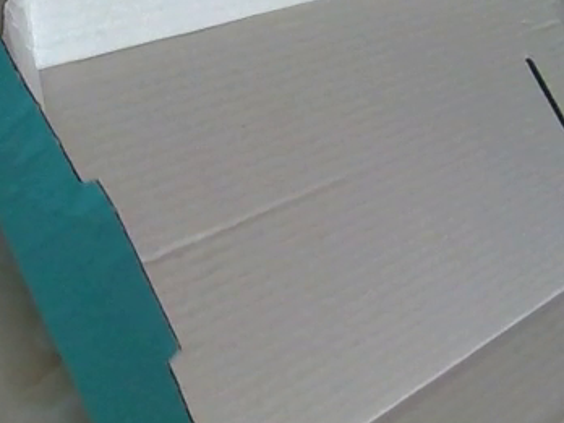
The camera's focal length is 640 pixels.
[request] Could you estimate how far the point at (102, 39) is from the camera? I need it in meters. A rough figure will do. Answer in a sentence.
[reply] The picture puts the point at (102, 39) at a depth of 0.19 meters.
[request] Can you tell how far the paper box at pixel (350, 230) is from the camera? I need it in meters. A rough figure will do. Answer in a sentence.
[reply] Along the camera's viewing axis, the paper box at pixel (350, 230) is 0.21 meters out.
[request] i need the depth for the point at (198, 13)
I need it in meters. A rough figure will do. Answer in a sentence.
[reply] The picture puts the point at (198, 13) at a depth of 0.20 meters.
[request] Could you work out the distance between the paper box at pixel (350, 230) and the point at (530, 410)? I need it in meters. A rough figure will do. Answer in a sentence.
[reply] Measured point to point, the paper box at pixel (350, 230) and the point at (530, 410) are 0.08 meters apart.
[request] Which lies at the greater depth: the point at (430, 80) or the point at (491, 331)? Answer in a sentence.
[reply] Depth comparison of the point at (430, 80) and the point at (491, 331): the farther is the point at (430, 80).
